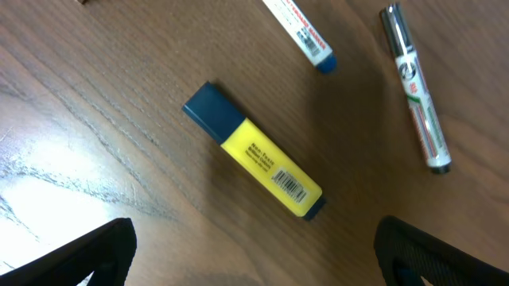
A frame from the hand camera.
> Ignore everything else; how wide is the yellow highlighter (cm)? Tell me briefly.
Looks like 2.4 centimeters.
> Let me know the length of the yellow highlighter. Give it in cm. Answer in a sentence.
I make the yellow highlighter about 11.5 centimeters.
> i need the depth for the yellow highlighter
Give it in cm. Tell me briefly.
Roughly 15.7 centimeters from the viewpoint.
